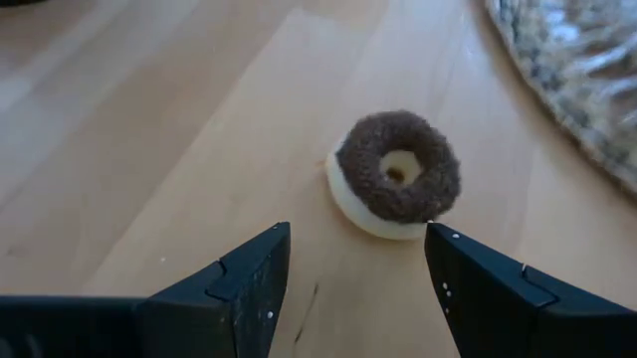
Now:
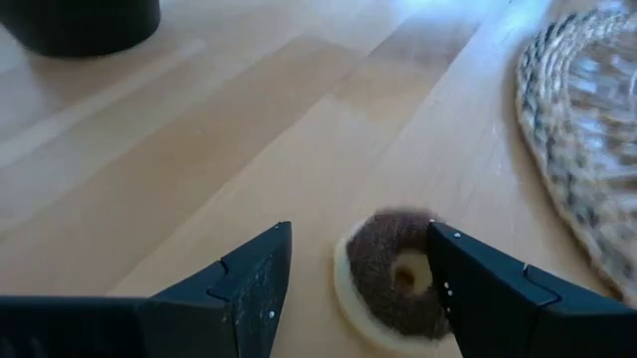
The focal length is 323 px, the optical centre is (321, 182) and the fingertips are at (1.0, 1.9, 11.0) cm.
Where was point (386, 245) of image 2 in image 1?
[373, 148]
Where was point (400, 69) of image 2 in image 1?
out of view
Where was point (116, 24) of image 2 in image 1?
out of view
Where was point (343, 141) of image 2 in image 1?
[319, 53]
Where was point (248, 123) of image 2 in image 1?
[222, 50]
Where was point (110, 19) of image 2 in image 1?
out of view
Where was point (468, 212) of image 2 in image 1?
[446, 99]
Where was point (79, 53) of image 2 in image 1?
[15, 2]
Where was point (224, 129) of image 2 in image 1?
[199, 60]
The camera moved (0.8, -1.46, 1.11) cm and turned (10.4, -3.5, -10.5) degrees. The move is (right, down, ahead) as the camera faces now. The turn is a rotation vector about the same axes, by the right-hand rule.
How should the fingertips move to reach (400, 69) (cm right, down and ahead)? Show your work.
Same point in image 1: out of view, so can't triangulate
Estimated depth ≈ 21.9 cm
Right of the camera = (x − centre x) × depth ÷ focal length = (400 − 321) × 21.9 ÷ 323 = 5.4 cm
Down from the camera = (y − centre y) × depth ÷ focal length = (69 − 182) × 21.9 ÷ 323 = -7.7 cm
From the fingertips = (right, down, depth) − fingertips = (5.4, -7.7, 21.9) − (1.0, 1.9, 11.0) = (4.4, -9.6, 10.9) cm
Between the fingers? no
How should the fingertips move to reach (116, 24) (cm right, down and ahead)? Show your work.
Same point in image 1: out of view, so can't triangulate
Estimated depth ≈ 18.2 cm
Right of the camera ≈ -11.7 cm
Down from the camera ≈ -9.0 cm
From the fingertips = (right, down, depth) − fingertips = (-11.7, -9.0, 18.2) − (1.0, 1.9, 11.0) = (-12.7, -10.9, 7.2) cm
Between the fingers? no
